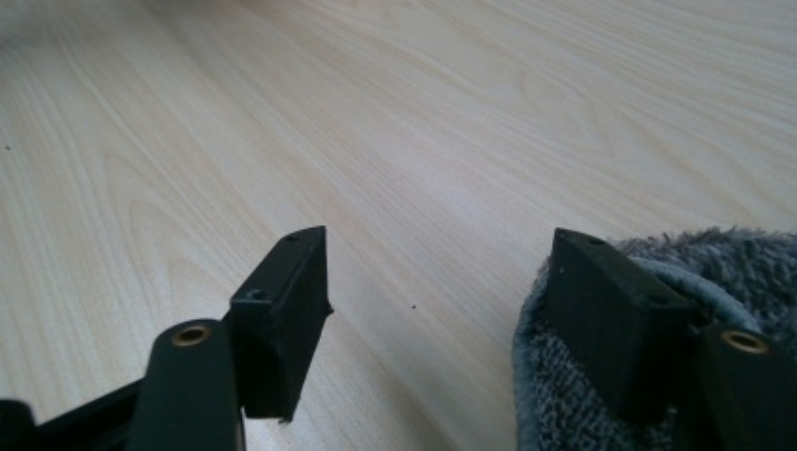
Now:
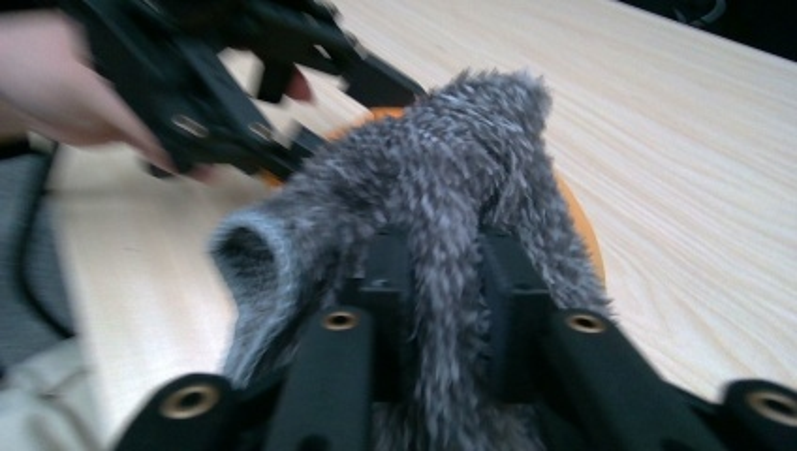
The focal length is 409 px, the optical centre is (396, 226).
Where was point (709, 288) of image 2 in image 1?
[665, 101]
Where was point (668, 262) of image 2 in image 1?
[618, 81]
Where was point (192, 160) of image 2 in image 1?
moved
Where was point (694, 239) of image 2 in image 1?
[651, 55]
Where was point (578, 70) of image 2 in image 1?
out of view
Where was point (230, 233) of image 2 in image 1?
moved
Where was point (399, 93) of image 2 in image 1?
moved
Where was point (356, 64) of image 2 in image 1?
moved
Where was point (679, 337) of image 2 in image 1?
[626, 154]
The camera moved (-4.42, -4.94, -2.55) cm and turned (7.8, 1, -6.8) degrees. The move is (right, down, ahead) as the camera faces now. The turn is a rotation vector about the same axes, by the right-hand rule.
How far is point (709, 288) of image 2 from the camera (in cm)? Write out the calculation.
Match in image 1: (665, 101)
Lens distortion: small
Corrected for the turn = (665, 101) rotated by (-7.8, -1, 6.8) degrees = (657, 191)
Parallax in y = 191 − 288 = -97 px
Pixels from centre = 191 − 226 = -35 px
Depth = (focal length × move down − pixels from centre × move ahead) ÷ parallax = (409 × (-4.94) − (-35) × (-2.55)) ÷ (-97) = (-2020.46 − 89.25) ÷ (-97) = -2109.71 ÷ (-97) = 21.7 cm
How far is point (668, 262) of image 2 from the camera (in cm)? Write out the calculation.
Match in image 1: (618, 81)
Lens distortion: small
Corrected for the turn = (618, 81) rotated by (-7.8, -1, 6.8) degrees = (613, 167)
Parallax in y = 167 − 262 = -95 px
Pixels from centre = 167 − 226 = -59 px
Depth = (focal length × move down − pixels from centre × move ahead) ÷ parallax = (409 × (-4.94) − (-59) × (-2.55)) ÷ (-95) = (-2020.46 − 150.45) ÷ (-95) = -2170.91 ÷ (-95) = 22.9 cm
